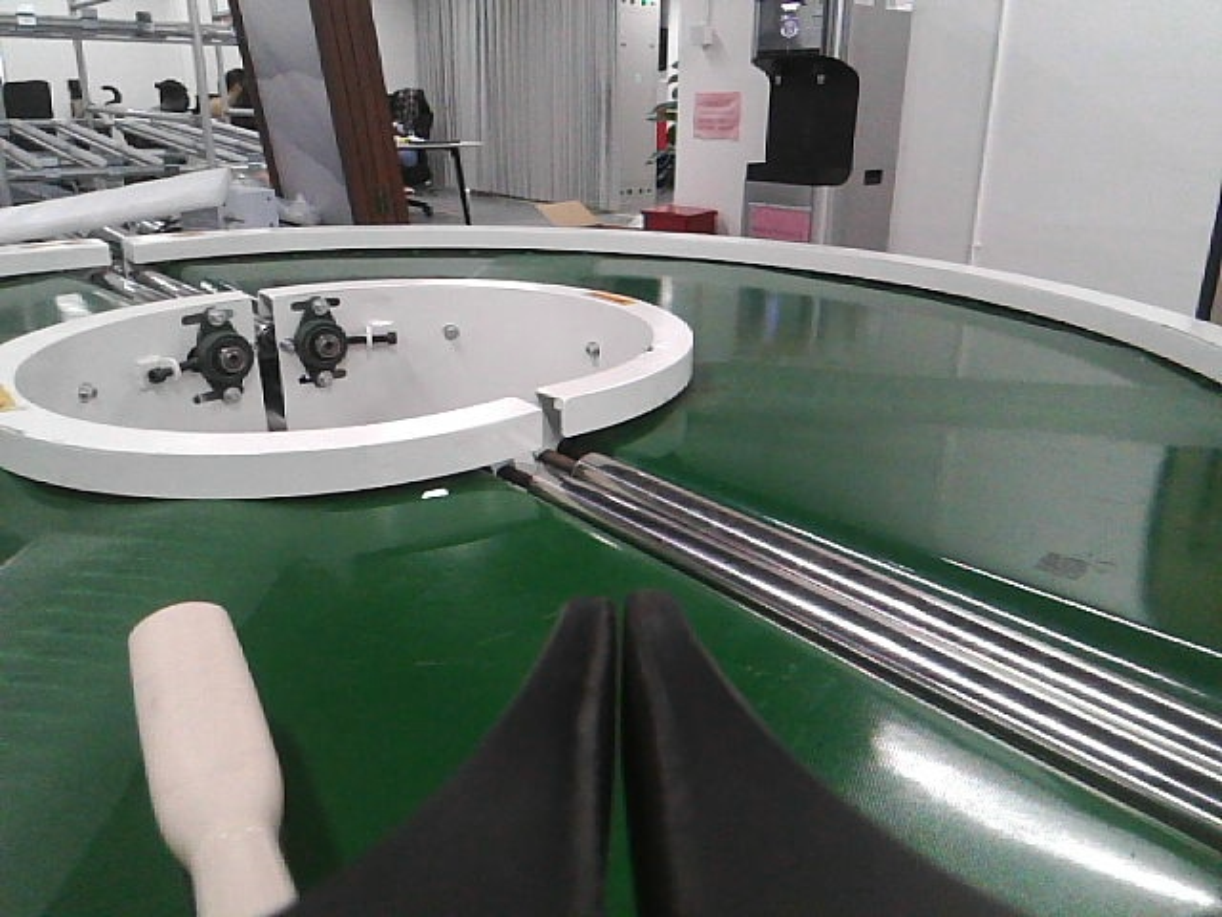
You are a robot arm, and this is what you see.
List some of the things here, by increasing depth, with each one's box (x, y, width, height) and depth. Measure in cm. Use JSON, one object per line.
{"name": "white bowling pin", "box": [128, 602, 168, 315], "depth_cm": 29.2}
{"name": "metal rod", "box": [529, 474, 693, 368], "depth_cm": 37.4}
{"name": "black valve", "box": [149, 308, 105, 95], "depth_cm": 102.4}

